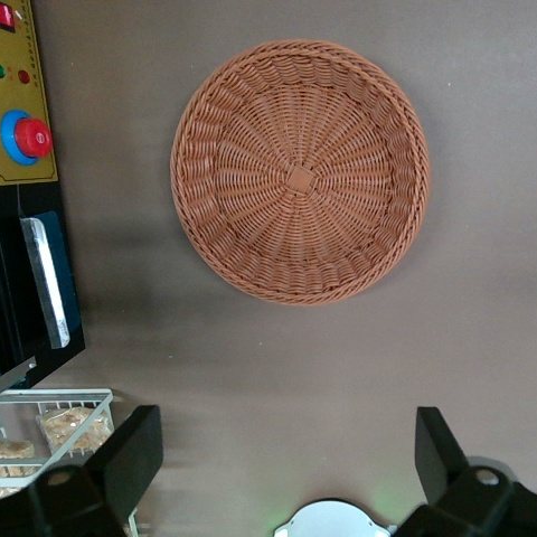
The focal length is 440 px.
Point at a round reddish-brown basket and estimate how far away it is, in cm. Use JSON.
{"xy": [300, 151], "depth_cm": 51.7}
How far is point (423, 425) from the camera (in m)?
0.13
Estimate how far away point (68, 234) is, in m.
0.58
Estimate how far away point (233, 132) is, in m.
0.52
